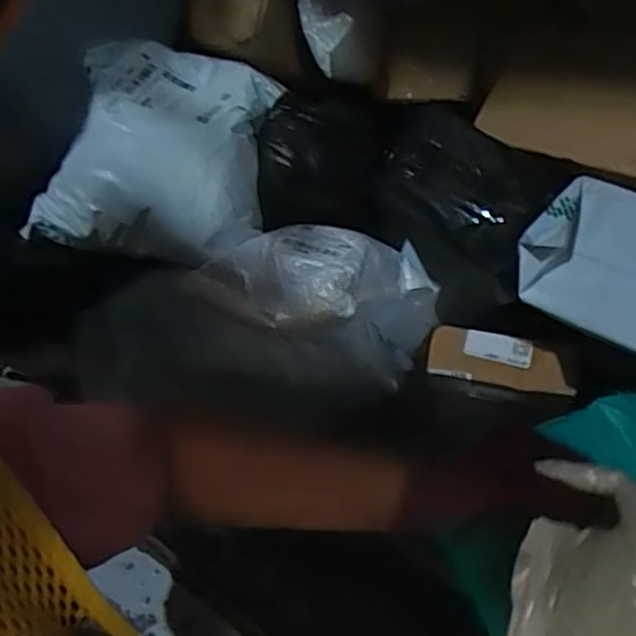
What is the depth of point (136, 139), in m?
0.736
